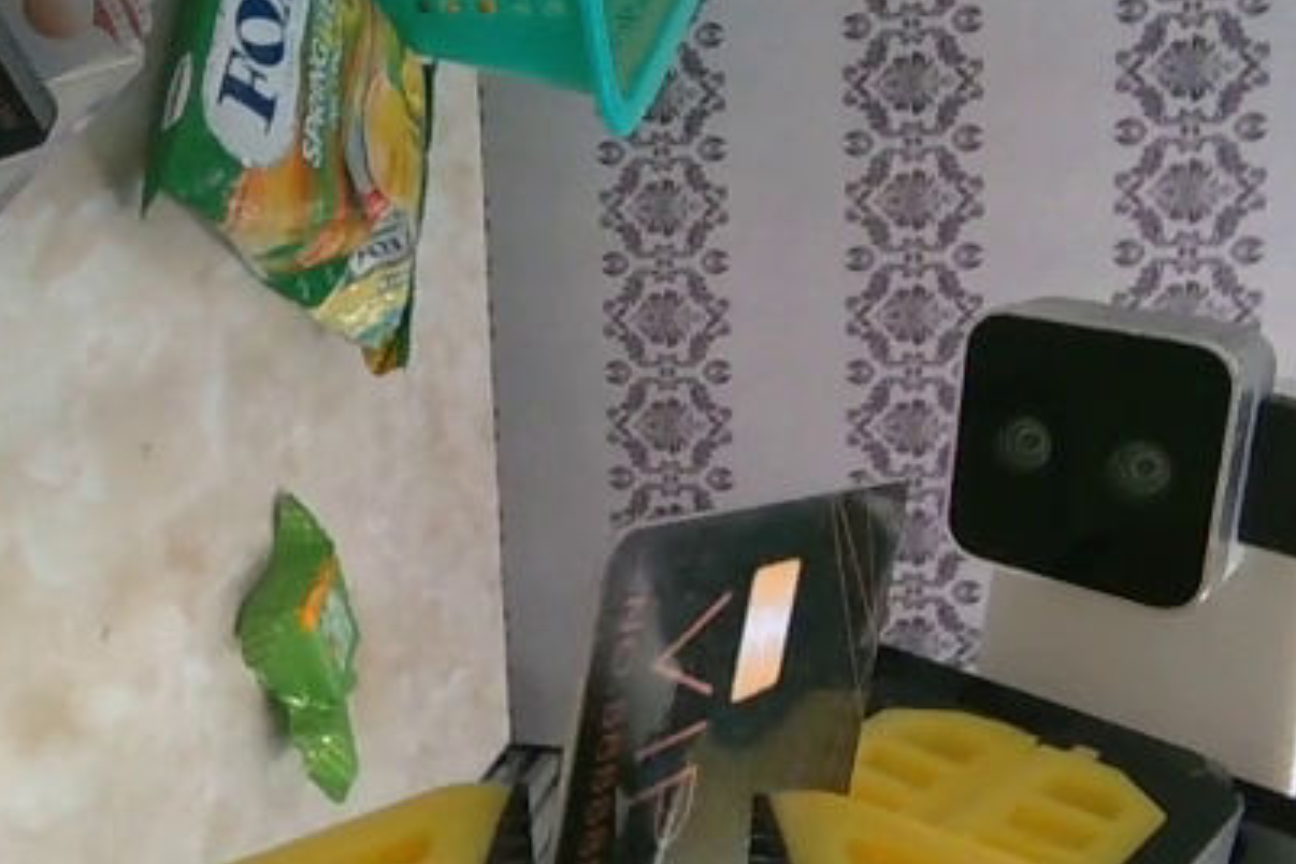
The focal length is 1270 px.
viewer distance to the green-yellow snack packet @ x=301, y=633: 0.406 metres
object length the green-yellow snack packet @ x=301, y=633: 0.082 metres
